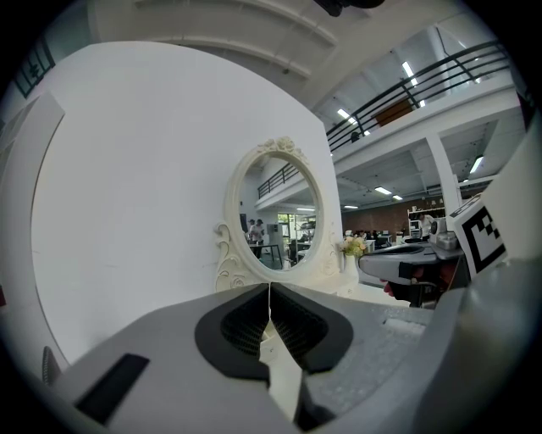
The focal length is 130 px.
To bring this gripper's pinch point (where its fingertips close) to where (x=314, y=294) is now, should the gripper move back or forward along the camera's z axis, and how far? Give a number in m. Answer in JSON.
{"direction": "back", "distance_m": 0.032}

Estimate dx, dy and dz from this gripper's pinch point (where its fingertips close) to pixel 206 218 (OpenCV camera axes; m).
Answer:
(-0.248, -0.049, 0.340)

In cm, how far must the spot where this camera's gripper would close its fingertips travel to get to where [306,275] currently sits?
54.5

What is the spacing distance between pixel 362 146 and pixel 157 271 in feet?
10.529

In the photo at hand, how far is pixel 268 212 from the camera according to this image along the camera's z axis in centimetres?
55.4

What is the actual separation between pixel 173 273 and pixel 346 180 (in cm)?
427.9

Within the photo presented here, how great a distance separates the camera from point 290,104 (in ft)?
2.465

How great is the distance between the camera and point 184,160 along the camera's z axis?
425mm

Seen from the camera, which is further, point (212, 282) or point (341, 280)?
point (341, 280)

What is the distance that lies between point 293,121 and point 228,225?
0.780m

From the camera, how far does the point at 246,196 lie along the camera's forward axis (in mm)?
512

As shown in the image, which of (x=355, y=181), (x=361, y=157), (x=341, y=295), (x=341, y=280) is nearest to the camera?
(x=341, y=295)

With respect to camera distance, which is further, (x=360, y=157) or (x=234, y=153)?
(x=360, y=157)

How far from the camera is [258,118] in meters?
0.595

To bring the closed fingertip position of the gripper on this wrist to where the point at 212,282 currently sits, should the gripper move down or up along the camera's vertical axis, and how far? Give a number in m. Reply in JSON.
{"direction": "down", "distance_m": 0.200}

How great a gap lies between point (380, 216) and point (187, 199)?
7.384m

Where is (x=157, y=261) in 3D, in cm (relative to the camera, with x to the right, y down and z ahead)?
(-40.7, 16.1, 36.2)

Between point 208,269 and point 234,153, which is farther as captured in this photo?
point 234,153

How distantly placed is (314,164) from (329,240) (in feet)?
1.558

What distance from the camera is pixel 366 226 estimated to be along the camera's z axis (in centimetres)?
551.6

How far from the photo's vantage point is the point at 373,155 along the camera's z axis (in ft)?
6.201

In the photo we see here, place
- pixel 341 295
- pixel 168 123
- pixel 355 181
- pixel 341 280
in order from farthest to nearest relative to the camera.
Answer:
1. pixel 355 181
2. pixel 341 280
3. pixel 341 295
4. pixel 168 123

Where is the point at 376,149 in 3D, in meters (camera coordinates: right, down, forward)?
(1.956, -1.247, 1.792)

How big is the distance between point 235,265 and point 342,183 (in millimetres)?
3885

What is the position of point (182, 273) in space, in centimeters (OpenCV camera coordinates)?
(-32.5, 20.9, 39.8)

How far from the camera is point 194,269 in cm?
41.9

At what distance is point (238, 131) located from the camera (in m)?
0.534
